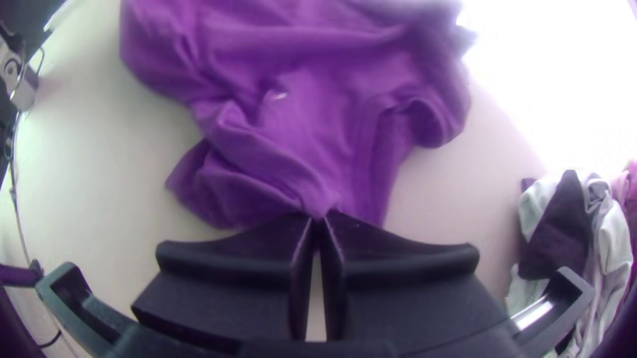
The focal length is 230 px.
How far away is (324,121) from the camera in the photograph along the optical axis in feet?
0.578

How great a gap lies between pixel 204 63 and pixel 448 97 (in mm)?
224

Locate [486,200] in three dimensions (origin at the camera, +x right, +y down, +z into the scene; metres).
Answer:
(0.196, 0.057, 0.211)

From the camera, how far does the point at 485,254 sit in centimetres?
18.6

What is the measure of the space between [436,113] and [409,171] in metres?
0.062

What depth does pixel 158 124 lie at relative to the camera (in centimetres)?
17.8

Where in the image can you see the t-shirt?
[319,132]

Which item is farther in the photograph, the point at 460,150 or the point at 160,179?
the point at 460,150

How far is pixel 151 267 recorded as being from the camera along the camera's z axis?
0.435ft

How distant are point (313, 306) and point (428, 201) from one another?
14.0 centimetres

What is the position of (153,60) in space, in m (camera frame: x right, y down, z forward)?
(-0.141, -0.078, 0.145)

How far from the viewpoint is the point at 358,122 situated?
179 millimetres

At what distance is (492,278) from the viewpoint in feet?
0.576

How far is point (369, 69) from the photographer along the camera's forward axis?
20.5 cm

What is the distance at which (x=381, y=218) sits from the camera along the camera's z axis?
154mm

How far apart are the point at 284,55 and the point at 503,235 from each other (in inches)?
12.60
